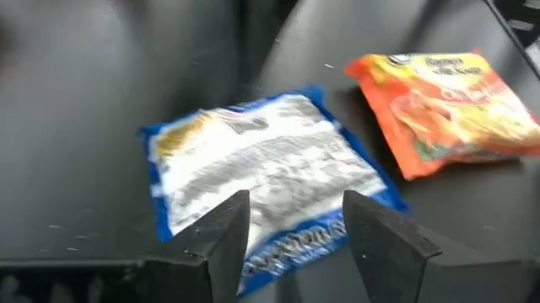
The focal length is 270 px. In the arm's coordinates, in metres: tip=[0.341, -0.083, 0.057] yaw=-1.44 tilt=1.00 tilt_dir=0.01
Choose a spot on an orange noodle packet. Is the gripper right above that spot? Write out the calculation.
Orange noodle packet: pixel (454, 118)
Going straight down, the gripper lands at: (279, 234)
Offset right in the picture ≈ 0.121 m
Offset up in the picture ≈ 0.082 m
Picture right, in the arm's axes = (cos(yaw), sin(yaw)) = (cos(-1.44), sin(-1.44)) = (0.130, -0.991)
Picture up, in the arm's axes = (-sin(yaw), cos(yaw)) = (0.991, 0.130)
Move = offset right · picture right + offset up · picture up = 0.121 · (0.130, -0.991) + 0.082 · (0.991, 0.130) = (0.097, -0.109) m
New position = tip + move = (0.341, -0.083) + (0.097, -0.109) = (0.438, -0.192) m
Distance to move = √(0.097² + (-0.109)²) = 0.146 m
Lined up (within 0.02 m)? 0.146 ≥ 0.02, so no
